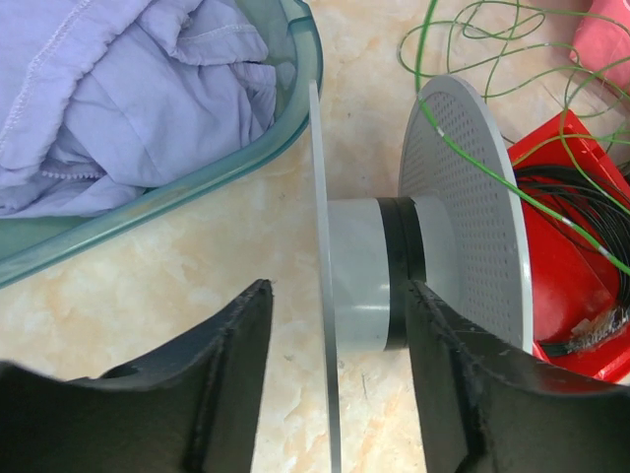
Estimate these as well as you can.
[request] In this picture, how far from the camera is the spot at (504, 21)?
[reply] roughly 0.359 m
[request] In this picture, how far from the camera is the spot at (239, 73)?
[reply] roughly 0.319 m
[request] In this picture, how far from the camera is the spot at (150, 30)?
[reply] roughly 0.284 m
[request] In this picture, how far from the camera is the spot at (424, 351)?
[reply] roughly 0.107 m
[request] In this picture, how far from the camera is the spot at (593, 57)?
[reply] roughly 0.327 m
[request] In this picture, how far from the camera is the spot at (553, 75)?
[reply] roughly 0.351 m
